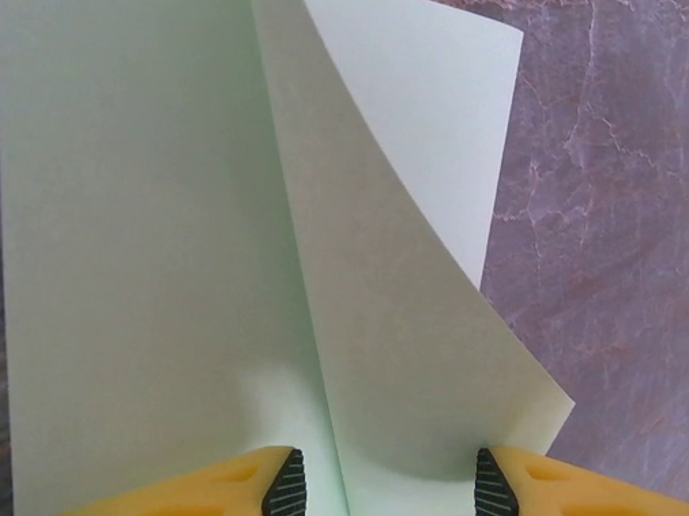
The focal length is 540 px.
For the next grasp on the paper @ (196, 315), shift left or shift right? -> left
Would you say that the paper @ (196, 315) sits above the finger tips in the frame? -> yes
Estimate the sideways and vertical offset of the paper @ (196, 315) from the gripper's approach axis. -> left 1.3 in, up 1.1 in
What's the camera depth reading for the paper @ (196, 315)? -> 3.5 in
